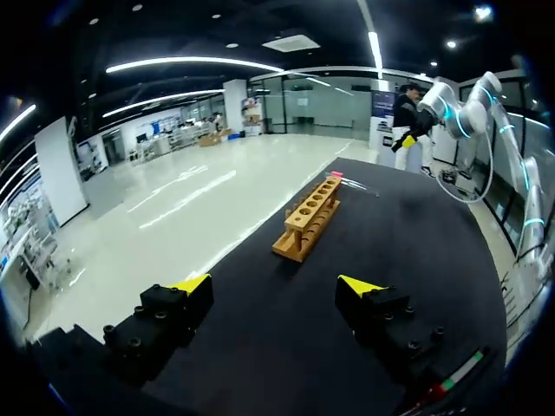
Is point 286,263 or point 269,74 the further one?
point 269,74

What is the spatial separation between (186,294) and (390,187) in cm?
73.1

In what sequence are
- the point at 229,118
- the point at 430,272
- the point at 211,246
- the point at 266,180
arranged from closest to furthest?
1. the point at 430,272
2. the point at 211,246
3. the point at 266,180
4. the point at 229,118

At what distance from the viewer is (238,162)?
12.877 feet

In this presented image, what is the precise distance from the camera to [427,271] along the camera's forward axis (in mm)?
267

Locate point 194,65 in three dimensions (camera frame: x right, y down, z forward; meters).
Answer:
(-2.148, -3.617, 3.037)

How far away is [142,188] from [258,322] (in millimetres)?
4331

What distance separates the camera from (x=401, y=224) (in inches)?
16.06

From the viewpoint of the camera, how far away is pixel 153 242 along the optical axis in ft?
5.634

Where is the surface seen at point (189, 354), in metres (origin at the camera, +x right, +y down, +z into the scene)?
(-0.134, 0.209, 0.179)

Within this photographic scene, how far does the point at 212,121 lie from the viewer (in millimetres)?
5913

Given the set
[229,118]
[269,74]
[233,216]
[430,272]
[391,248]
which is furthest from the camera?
[229,118]

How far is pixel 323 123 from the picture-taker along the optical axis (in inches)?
211.99

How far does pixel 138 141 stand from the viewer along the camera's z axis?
14.782 feet

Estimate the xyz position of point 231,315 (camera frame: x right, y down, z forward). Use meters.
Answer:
(-0.080, 0.163, 0.247)

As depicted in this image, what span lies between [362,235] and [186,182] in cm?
361.0

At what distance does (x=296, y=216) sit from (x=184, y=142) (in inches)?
275.41

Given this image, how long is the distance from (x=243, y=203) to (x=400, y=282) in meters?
2.239

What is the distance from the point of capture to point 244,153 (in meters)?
4.444

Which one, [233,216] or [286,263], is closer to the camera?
[286,263]

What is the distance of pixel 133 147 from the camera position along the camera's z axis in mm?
4503

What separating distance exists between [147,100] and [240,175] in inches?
162.14

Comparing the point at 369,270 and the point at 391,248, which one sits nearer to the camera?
the point at 369,270
